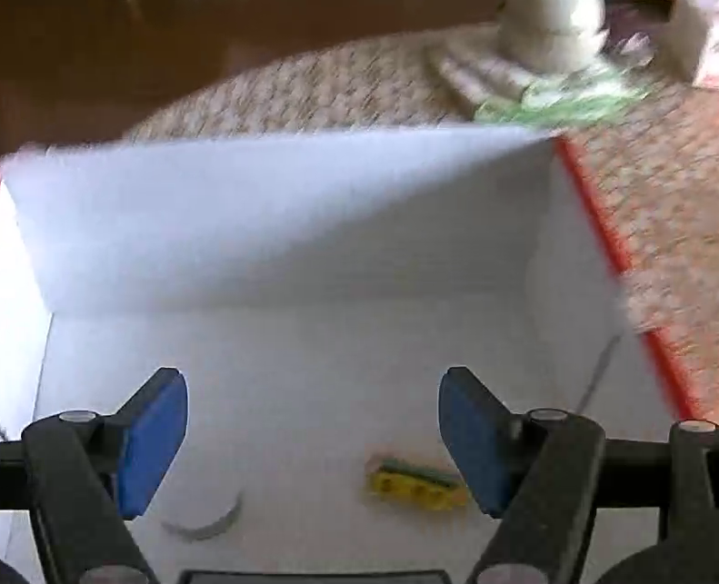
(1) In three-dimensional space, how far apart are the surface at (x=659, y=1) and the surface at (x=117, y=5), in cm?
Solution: ~153.1 cm
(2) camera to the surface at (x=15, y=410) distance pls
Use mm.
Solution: ~300 mm
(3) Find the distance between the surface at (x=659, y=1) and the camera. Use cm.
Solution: ~158.6 cm
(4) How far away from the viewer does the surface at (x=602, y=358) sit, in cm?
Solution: ~27.9 cm
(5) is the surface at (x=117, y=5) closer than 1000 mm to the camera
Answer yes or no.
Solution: No
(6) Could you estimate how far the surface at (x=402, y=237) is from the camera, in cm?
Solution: ~35.0 cm
